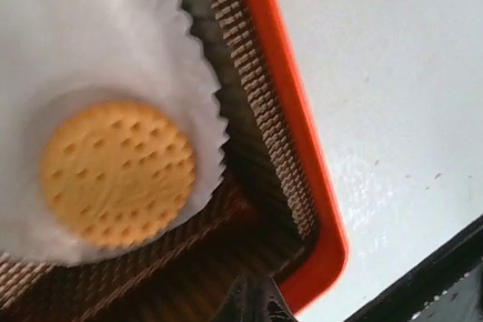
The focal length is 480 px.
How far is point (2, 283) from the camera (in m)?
0.15
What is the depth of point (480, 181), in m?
0.29
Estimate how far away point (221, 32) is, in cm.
13.0
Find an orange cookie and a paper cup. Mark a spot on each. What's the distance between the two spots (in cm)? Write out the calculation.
Orange cookie: at (118, 164), depth ≈ 14.7 cm
Paper cup: at (59, 38), depth ≈ 12.8 cm
Difference across the image ≈ 3.3 cm
Depth difference = 14.7 - 12.8 = 1.9 cm
Distance = √(difference across the image² + depth difference²) = √(3.3² + 1.9²) = 3.8 cm
